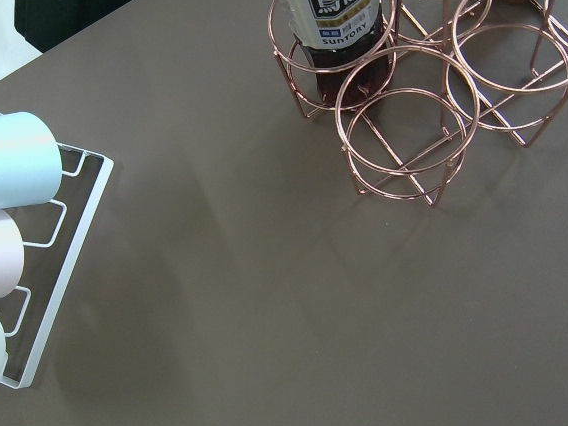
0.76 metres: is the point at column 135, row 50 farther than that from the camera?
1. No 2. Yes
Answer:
1
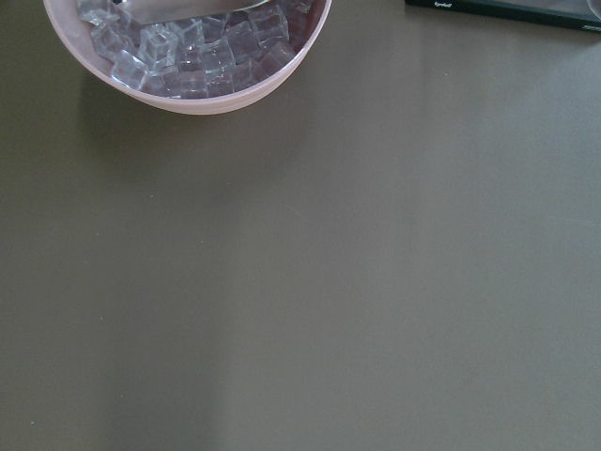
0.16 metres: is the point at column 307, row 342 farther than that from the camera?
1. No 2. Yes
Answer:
2
